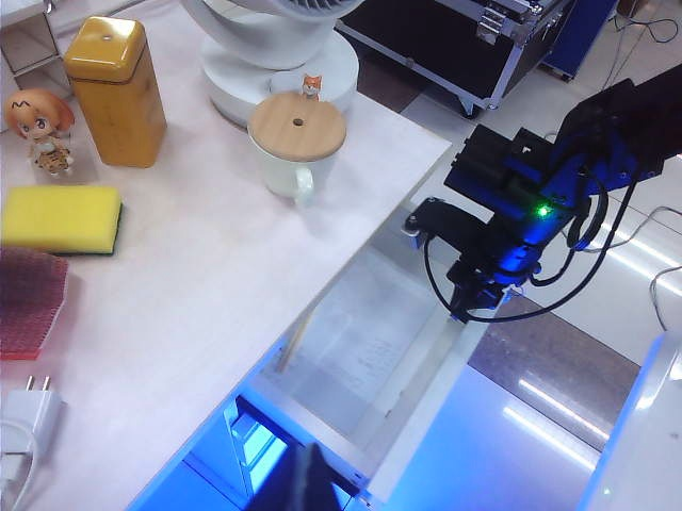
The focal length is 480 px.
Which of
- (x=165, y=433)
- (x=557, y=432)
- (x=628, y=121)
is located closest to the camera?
(x=628, y=121)

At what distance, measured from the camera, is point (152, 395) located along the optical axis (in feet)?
1.373

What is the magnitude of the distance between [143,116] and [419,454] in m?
0.963

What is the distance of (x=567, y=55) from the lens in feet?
6.635

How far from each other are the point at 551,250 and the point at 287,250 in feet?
4.137

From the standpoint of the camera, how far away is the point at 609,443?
46.7cm

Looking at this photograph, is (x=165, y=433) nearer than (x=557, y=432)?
Yes

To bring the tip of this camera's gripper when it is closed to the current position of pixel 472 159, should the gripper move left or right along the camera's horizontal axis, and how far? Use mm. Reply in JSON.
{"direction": "right", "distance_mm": 113}

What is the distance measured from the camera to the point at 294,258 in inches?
20.40

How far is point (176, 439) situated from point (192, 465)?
0.762m

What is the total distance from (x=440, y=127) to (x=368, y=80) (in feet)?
1.177

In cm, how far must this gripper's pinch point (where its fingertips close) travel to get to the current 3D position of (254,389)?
46.2

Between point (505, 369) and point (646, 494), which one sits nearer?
point (646, 494)

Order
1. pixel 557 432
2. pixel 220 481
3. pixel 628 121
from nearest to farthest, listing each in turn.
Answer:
pixel 628 121 → pixel 220 481 → pixel 557 432

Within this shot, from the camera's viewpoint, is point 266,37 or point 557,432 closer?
point 266,37

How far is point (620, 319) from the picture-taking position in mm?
1453

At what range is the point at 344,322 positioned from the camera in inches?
26.04

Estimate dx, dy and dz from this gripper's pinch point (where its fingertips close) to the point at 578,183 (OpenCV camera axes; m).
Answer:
(0.184, -0.094, 0.279)

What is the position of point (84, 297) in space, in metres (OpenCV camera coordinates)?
(-0.252, 0.039, 0.461)

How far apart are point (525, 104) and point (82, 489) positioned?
79.50 inches

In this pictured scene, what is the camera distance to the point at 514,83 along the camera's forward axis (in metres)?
1.766

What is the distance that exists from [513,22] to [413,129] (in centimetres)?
108.0

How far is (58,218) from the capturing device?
471mm

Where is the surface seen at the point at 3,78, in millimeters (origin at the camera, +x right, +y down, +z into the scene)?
(-379, -196, 527)

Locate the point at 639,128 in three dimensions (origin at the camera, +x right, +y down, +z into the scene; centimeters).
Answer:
(19.8, -8.8, 33.3)

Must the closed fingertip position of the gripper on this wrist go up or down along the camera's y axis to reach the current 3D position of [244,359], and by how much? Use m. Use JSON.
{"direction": "down", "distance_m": 0.057}

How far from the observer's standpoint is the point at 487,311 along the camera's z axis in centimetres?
52.8
